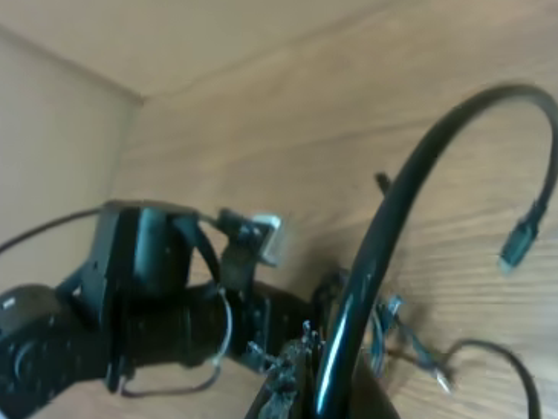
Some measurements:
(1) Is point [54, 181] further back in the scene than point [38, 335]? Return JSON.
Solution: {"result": true}
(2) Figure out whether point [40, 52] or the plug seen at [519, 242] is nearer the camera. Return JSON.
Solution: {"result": "plug seen at [519, 242]"}
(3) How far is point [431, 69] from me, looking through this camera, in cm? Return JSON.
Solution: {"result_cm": 48.9}
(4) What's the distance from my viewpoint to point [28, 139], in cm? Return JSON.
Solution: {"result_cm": 97.4}
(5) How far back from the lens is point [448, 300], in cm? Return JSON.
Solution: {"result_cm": 40.5}
